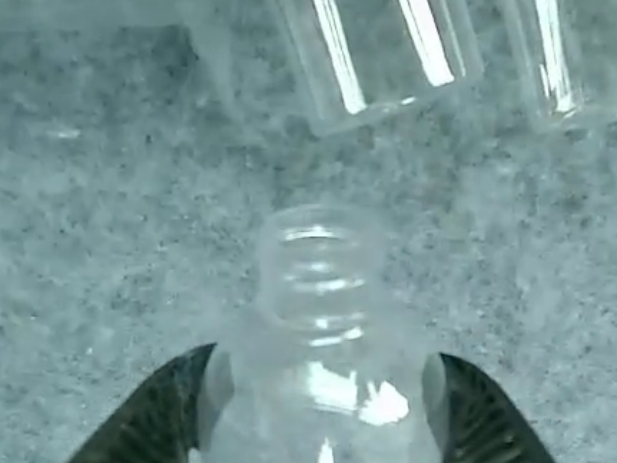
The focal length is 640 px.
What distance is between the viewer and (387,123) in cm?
17.1

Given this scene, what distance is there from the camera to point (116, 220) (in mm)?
171

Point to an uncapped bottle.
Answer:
[319,284]

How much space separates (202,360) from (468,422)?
0.05 meters

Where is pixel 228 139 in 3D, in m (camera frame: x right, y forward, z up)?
(-0.021, 0.169, 0.024)

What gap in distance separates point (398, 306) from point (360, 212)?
0.03 m

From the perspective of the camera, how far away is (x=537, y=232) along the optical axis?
0.18m

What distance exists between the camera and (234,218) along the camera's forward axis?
17.3cm

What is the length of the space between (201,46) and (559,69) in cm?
9.4

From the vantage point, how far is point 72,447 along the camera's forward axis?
181 millimetres

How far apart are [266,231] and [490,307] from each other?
67 mm

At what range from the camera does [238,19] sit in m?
0.17

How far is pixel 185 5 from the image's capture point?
16.4 centimetres

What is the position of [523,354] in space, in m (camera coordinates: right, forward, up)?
(0.063, 0.185, -0.036)

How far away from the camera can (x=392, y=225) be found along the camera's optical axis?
0.18m
